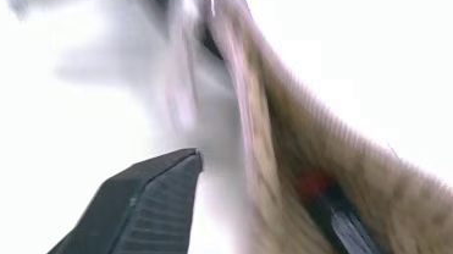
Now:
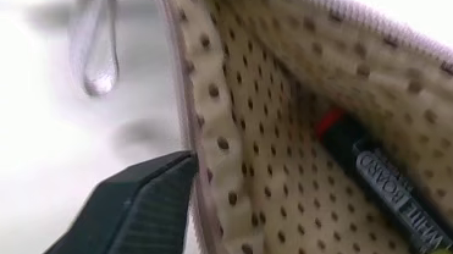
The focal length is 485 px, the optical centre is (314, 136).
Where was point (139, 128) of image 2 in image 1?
hidden
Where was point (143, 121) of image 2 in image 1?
hidden
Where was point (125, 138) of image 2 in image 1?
hidden
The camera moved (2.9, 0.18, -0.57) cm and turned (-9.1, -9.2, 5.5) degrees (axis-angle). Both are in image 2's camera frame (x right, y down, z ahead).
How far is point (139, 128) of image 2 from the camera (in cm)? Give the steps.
Same point in image 1: hidden, so can't triangulate
Depth by eye ≈ 18.8 cm
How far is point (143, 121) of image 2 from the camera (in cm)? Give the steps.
Same point in image 1: hidden, so can't triangulate
Depth by eye ≈ 19.0 cm
